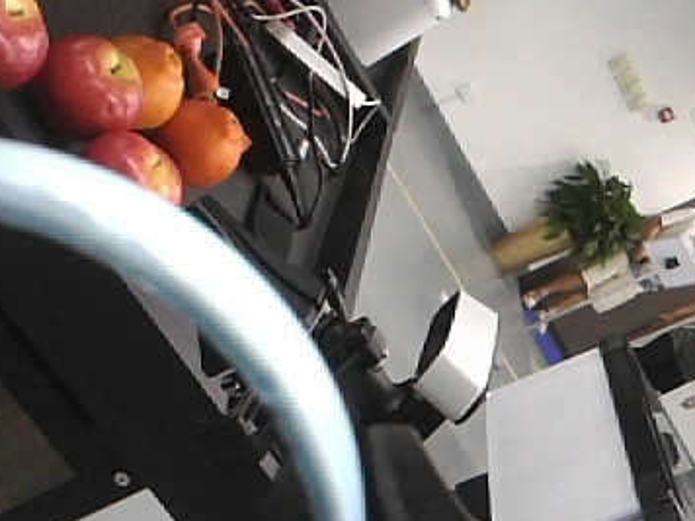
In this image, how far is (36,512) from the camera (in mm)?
899

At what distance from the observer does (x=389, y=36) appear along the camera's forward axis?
2.251 metres

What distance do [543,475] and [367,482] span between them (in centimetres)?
314.5

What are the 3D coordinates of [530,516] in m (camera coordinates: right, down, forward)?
(0.562, 0.789, 2.977)

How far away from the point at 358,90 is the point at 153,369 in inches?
42.97

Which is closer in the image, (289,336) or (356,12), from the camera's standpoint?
(289,336)

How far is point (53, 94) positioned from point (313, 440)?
2.594ft

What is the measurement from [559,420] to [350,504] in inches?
132.70

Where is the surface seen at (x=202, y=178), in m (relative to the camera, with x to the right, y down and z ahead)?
(-0.156, -0.088, 1.039)

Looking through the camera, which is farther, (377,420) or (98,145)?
(98,145)

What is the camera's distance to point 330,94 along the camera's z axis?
5.874 ft

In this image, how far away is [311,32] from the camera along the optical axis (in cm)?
173.3

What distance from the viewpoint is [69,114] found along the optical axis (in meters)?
0.842

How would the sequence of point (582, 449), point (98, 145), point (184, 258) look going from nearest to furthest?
point (184, 258) → point (98, 145) → point (582, 449)

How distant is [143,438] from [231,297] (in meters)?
0.770

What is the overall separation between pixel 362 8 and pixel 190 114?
1294 millimetres

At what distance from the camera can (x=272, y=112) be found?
134.2 cm

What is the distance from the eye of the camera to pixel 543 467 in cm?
316.4

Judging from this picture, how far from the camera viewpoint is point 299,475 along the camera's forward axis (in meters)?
0.102

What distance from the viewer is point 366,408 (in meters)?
0.637

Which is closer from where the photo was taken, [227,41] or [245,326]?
[245,326]

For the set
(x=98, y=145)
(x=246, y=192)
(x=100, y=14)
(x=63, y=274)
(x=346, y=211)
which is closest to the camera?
(x=63, y=274)

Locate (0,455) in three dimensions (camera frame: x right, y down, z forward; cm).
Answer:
(-31.1, 17.6, 87.6)
